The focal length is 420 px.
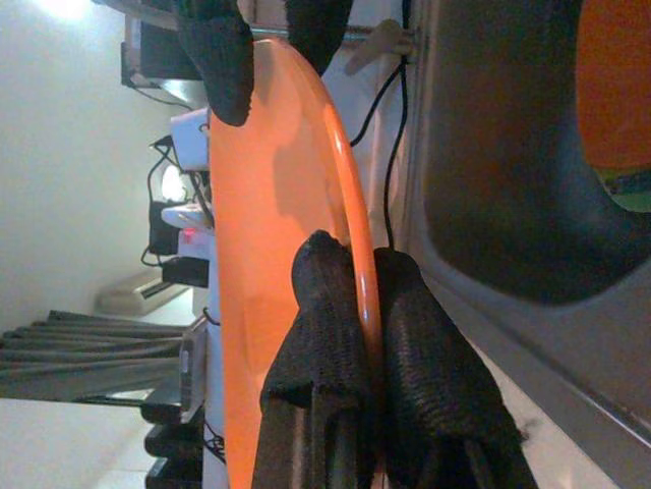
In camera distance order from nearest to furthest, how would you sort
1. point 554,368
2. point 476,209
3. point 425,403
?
point 425,403
point 554,368
point 476,209

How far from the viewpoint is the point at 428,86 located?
429 mm

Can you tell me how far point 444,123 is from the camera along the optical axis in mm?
425

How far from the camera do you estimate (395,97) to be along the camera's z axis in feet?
1.65

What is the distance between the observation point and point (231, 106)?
14.5cm

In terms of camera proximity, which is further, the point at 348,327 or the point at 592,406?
the point at 592,406

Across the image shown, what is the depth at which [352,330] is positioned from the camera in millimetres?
67

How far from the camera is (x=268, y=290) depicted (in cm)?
21.7

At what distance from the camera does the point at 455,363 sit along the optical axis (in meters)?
0.06

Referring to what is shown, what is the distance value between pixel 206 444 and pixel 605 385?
523 millimetres

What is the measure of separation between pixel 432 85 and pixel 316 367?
423 mm

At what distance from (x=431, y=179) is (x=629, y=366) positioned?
0.32 metres

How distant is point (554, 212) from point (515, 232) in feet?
0.16

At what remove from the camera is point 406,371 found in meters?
0.06

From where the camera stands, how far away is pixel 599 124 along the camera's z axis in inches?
12.64

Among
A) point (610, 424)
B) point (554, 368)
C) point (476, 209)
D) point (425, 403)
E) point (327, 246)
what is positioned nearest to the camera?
point (425, 403)

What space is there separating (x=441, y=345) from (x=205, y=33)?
4.38 inches

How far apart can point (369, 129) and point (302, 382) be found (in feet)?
1.59

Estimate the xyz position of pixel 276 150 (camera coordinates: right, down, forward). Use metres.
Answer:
(-0.023, -0.040, 0.175)

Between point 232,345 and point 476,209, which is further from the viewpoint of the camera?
point 476,209

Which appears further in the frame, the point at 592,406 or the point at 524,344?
the point at 524,344

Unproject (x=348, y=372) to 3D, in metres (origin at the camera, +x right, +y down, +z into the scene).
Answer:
(0.003, 0.019, 0.061)

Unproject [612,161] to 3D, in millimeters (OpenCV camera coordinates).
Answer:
(210, -61, 301)
